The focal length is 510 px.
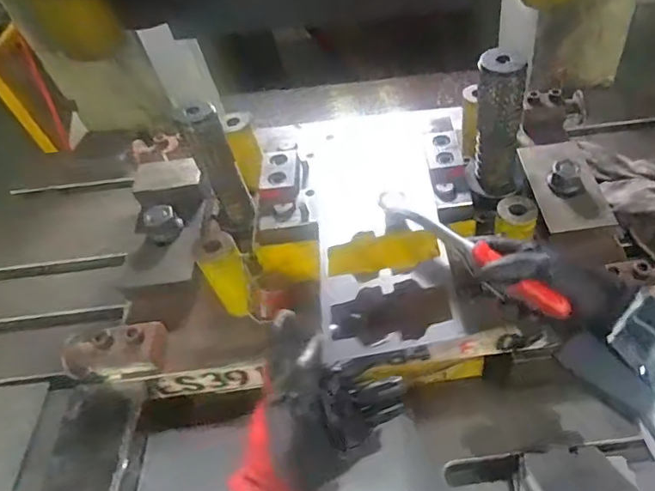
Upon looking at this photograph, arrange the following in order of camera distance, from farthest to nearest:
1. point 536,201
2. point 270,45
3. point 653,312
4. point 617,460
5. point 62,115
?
point 270,45
point 62,115
point 536,201
point 617,460
point 653,312

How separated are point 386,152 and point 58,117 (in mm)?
909

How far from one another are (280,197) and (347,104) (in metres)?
0.873

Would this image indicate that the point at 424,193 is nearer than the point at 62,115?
Yes

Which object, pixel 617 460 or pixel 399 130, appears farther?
pixel 399 130

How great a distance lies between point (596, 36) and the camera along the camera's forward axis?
34.66 inches

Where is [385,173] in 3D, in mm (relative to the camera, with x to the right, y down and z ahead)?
(67, -78, 563)

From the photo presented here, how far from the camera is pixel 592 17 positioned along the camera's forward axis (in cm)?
86.2

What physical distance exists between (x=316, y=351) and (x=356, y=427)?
2.77 inches

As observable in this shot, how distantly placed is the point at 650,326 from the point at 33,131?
1.254m

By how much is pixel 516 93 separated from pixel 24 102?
3.519 feet

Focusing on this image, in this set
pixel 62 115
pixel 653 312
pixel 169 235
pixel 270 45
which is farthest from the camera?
pixel 270 45

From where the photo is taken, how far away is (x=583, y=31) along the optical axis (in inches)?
34.60

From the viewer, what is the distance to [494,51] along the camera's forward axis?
48.7 centimetres

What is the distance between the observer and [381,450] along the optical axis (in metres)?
0.514

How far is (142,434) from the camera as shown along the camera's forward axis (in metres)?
0.536

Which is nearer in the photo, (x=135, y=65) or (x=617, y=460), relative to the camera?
(x=617, y=460)

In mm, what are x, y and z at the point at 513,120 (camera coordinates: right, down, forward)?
(187, -124, 492)

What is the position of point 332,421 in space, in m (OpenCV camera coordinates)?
(0.006, 0.141, 0.409)

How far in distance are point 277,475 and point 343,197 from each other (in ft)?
0.964

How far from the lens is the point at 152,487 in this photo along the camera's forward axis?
0.521 meters

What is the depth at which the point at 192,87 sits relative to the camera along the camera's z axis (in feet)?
3.933

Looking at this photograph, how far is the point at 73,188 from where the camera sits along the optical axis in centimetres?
104.2
